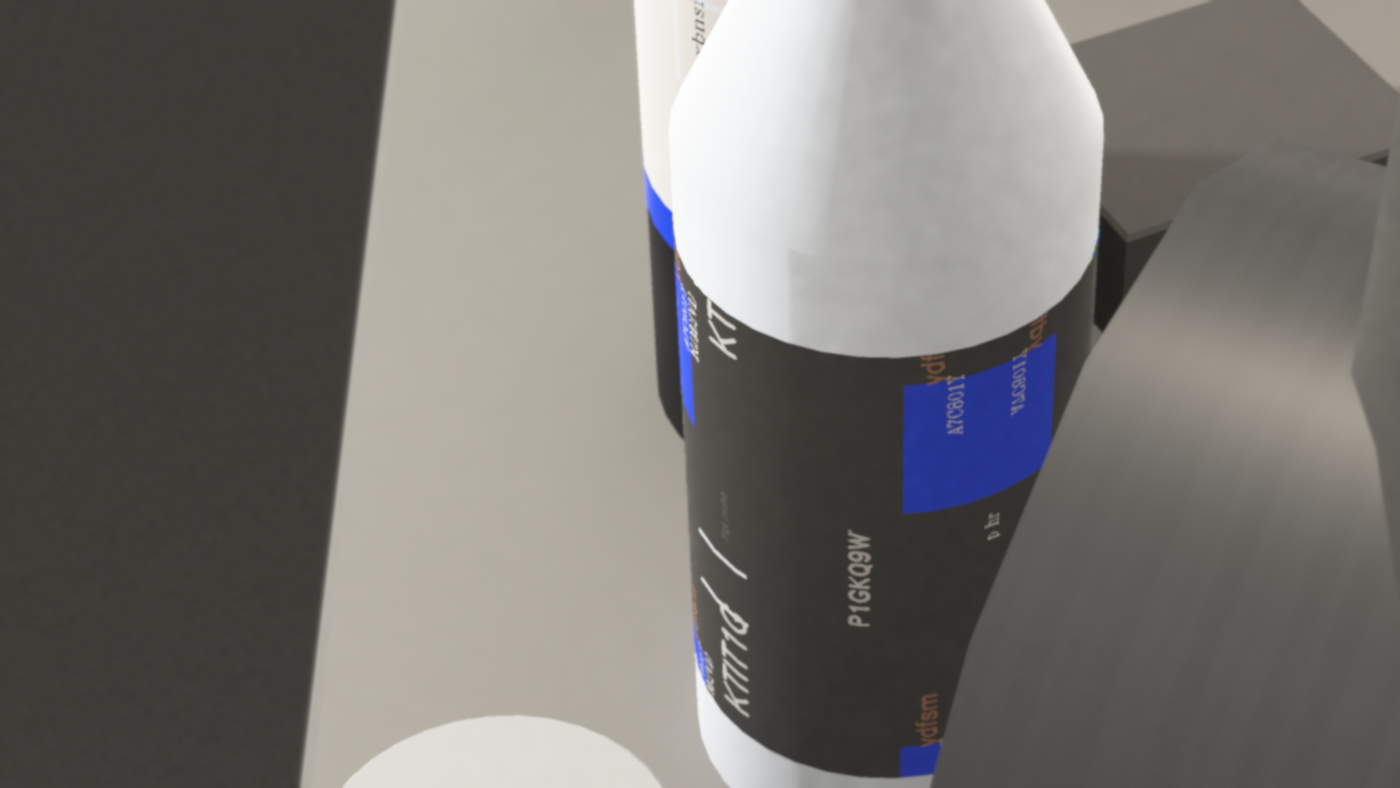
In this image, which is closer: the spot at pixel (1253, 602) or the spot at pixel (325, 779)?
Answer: The spot at pixel (1253, 602)
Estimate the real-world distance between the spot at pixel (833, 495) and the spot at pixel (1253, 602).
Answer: 18.7 cm
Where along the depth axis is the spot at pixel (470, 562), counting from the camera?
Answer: 51.0 cm
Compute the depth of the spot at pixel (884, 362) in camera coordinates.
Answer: 40.3 cm
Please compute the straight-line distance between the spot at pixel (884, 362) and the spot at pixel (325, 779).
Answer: 12.3 cm
